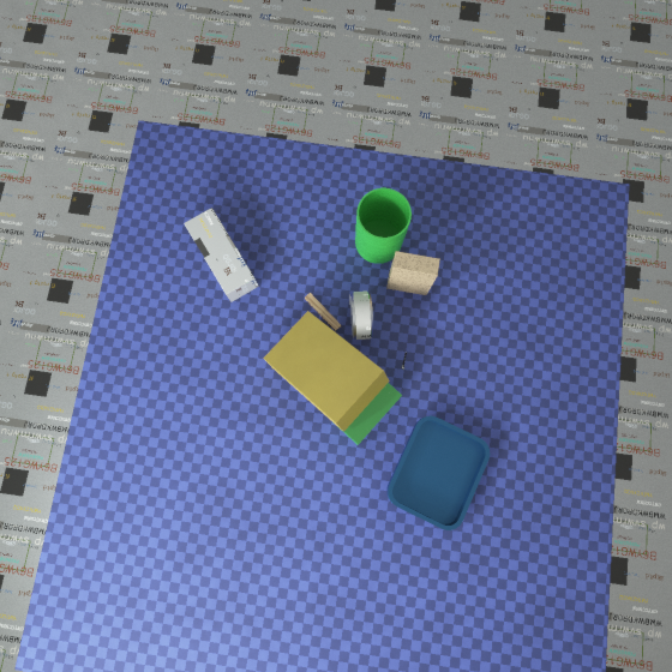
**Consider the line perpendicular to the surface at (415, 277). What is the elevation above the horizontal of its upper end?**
1°

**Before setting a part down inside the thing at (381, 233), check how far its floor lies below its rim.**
0.131 m

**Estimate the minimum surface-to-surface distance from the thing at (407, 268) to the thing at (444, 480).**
0.224 m

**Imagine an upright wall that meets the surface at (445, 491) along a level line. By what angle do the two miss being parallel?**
90°

